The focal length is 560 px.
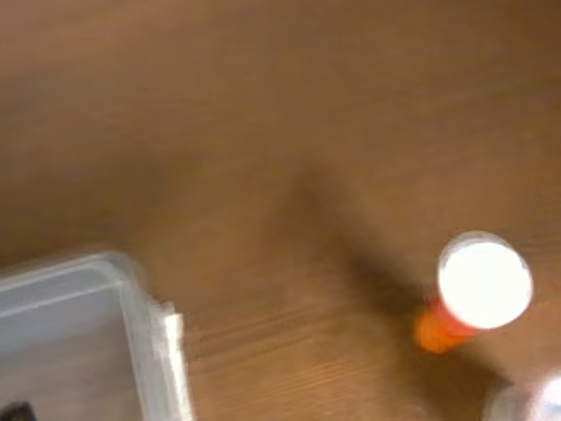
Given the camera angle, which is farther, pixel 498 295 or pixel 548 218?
pixel 548 218

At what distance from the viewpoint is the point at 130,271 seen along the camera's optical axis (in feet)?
0.938

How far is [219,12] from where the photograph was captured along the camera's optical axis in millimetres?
459

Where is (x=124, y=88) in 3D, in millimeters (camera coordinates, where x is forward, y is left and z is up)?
(444, 122, 95)

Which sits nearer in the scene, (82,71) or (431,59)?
(431,59)

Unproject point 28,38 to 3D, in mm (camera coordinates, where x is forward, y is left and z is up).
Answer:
(473, 208, 142)

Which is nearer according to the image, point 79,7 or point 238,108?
point 238,108

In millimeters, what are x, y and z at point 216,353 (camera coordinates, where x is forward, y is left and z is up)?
(362, 41, -93)

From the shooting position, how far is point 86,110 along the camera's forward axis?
0.441m

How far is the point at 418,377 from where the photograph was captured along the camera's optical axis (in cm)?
34.1

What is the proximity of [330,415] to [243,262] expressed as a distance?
11.5cm

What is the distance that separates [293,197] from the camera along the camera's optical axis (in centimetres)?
39.4

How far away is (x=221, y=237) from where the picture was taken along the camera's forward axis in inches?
15.34

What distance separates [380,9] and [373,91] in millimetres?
75

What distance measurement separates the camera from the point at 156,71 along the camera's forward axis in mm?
446

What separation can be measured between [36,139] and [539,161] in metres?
0.373

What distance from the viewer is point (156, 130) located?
16.80 inches

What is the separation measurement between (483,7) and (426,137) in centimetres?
12.3

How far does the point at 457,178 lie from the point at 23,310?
0.314m

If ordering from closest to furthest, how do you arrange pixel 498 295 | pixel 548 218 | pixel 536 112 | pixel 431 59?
pixel 498 295, pixel 548 218, pixel 536 112, pixel 431 59

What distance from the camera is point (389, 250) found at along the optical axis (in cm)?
37.2

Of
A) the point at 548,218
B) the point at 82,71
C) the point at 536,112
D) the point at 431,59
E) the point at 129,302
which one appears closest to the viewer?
the point at 129,302

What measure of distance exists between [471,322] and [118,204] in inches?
10.84
